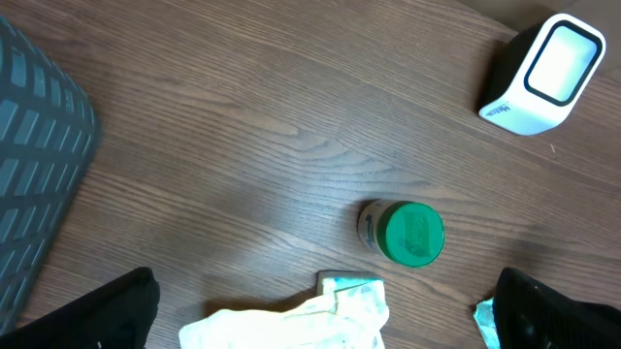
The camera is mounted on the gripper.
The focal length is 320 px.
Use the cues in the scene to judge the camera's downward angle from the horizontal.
79 degrees

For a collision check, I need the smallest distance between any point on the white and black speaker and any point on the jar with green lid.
175 mm

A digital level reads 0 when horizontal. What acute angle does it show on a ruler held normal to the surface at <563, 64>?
73 degrees

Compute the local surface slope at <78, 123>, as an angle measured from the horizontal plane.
83 degrees

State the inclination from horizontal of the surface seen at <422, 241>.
1 degree

